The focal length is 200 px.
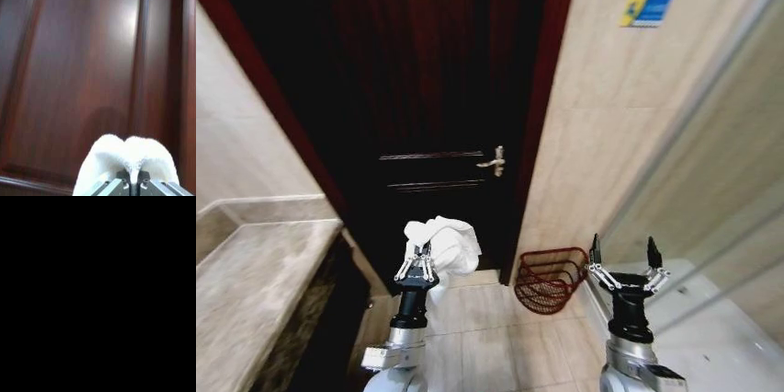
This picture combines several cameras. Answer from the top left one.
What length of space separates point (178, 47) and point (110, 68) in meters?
0.28

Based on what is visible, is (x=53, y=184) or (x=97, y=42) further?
(x=97, y=42)

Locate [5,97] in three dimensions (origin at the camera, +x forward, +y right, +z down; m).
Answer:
(0.673, -0.288, -0.001)

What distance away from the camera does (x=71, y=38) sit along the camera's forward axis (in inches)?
29.69

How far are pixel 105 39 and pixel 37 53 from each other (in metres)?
0.25

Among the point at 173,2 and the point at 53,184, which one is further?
the point at 173,2

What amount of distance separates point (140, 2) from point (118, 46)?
0.19 metres

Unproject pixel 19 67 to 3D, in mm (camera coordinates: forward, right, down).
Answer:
(702, -257, -76)

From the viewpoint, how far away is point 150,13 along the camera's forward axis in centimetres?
82.2

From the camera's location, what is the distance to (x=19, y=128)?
65.7 cm

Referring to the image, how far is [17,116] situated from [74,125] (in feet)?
0.58

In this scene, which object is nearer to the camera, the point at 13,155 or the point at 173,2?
the point at 13,155

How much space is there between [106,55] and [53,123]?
0.874 feet

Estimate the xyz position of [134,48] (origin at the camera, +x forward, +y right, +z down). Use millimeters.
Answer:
(778, 146, -147)

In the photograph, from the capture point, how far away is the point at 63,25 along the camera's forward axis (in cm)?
76.2

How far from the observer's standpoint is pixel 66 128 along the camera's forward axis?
0.68 meters

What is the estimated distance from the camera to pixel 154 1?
83.8 cm

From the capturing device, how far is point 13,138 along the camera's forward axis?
648 mm

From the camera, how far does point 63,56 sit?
73.4cm

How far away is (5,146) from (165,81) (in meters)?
0.57

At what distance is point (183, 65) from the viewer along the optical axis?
0.69 m
